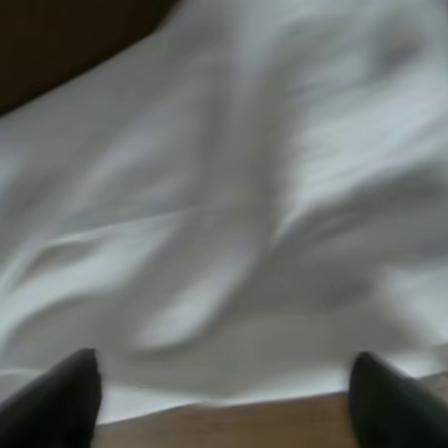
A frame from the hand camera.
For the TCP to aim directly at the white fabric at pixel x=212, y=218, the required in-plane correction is 0.005 m left and 0.011 m up.
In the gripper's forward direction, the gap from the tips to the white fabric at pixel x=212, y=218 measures 0.064 m.
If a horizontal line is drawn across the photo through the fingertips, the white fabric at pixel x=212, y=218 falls above it.
